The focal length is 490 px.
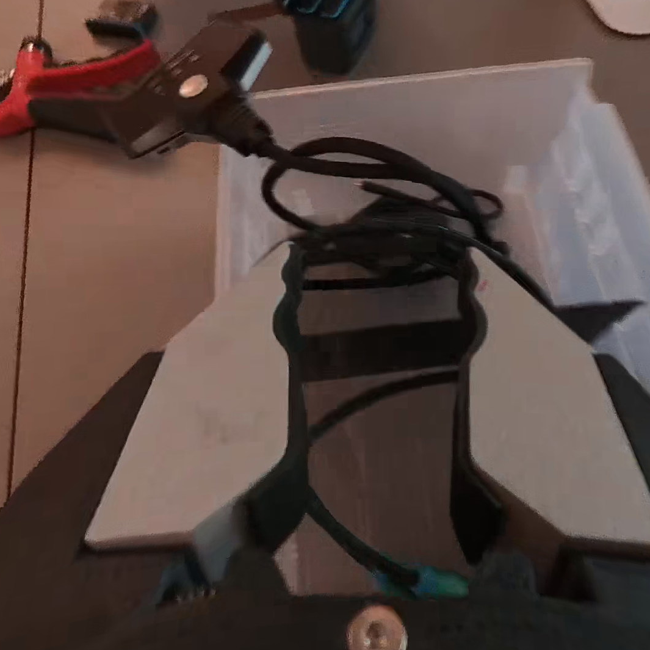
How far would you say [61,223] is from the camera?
0.392 metres

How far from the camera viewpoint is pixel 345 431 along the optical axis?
0.997 ft

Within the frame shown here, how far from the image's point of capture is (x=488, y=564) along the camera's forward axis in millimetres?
60

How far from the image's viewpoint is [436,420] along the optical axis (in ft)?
0.977

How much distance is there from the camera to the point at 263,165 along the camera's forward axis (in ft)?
1.074

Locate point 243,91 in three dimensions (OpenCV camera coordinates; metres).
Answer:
(-0.041, -0.124, 0.257)

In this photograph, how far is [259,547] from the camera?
0.248ft

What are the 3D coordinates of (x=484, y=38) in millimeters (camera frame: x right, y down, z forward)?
(145, -259, 413)

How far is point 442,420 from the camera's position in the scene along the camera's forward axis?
29.7 cm

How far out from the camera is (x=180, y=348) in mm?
98

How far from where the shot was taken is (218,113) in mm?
254

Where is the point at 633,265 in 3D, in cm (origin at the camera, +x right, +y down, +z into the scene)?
(15.7, -3.1, 23.1)
